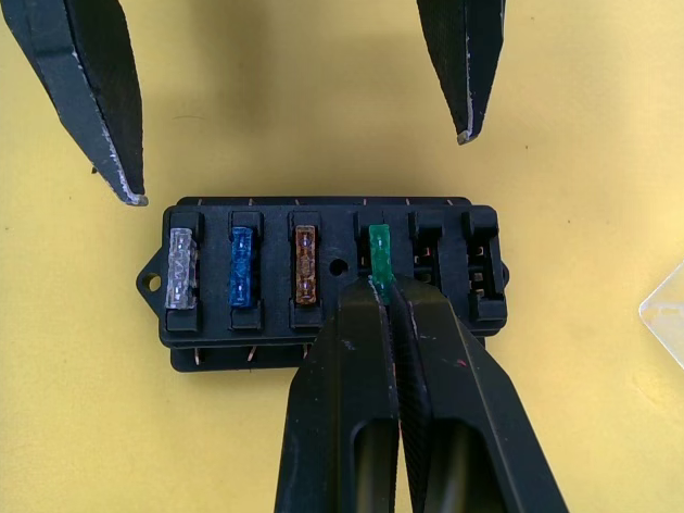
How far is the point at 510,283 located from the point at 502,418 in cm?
8.8

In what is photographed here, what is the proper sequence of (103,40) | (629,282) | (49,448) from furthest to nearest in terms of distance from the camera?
(629,282) → (49,448) → (103,40)

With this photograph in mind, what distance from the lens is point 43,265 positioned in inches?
4.99

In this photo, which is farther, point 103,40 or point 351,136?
point 351,136

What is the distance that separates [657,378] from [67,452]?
0.182 m

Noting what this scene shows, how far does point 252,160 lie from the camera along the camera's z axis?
0.453ft

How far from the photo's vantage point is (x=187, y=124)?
13.8cm

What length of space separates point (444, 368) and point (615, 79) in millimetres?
156

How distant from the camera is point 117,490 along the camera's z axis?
0.116 metres

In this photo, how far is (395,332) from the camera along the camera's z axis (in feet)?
0.272

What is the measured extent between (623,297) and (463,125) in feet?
0.317

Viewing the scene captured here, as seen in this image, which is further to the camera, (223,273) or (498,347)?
(498,347)

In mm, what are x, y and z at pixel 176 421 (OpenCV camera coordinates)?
(-47, 47, 122)

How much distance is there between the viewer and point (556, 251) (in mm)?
145

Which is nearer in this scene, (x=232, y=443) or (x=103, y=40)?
(x=103, y=40)

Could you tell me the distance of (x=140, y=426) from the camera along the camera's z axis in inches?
4.74

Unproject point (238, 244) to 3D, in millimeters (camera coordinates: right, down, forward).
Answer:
(-26, -3, 107)

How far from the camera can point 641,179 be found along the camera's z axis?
0.155m

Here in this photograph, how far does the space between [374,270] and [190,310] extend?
1.79 inches

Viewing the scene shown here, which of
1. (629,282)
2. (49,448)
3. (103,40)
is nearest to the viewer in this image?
(103,40)

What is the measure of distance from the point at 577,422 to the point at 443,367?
0.099 m

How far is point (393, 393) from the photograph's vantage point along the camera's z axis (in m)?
0.060

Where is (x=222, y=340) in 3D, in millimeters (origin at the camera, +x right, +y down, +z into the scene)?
(-29, 21, 106)
